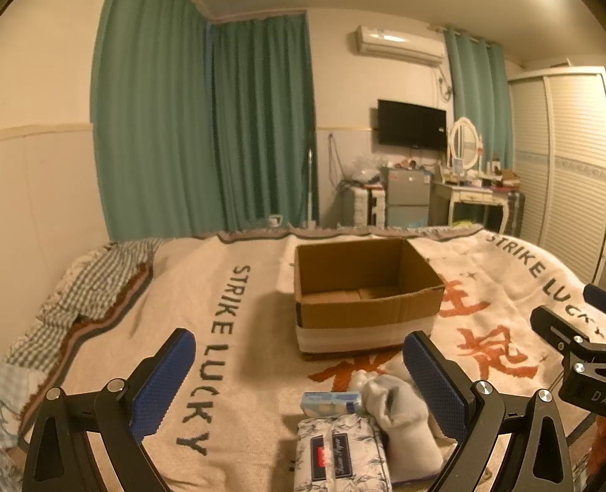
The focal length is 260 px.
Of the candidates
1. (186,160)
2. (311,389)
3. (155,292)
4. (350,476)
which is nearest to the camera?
(350,476)

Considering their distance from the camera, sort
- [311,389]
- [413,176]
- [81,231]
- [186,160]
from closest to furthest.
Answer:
[311,389], [81,231], [186,160], [413,176]

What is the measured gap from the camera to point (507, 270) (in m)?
0.454

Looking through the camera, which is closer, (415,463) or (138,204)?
(415,463)

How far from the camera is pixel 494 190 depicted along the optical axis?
1830 millimetres

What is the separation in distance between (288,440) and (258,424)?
0.143 feet

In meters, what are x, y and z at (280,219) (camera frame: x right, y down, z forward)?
(-0.173, -0.200, 1.940)

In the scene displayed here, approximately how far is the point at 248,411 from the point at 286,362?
0.103m

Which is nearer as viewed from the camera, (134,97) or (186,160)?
(134,97)

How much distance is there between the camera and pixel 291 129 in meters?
2.170

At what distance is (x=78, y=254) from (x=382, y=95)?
8.095 ft

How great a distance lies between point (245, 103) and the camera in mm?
2063

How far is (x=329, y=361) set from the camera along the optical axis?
0.349 meters

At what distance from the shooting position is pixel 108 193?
80.3cm

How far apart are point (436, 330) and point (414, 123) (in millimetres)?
2232

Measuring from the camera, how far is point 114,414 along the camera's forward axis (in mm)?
46

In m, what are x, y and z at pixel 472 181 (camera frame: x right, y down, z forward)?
(1.555, -0.612, 1.920)

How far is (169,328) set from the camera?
0.374 metres

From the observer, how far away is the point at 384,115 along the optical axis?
2.008 m

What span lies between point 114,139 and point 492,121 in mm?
3107

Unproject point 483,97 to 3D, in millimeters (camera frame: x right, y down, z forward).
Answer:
(1877, -1579, 1825)

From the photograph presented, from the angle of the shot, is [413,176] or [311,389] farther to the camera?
[413,176]

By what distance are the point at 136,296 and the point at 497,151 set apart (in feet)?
10.308
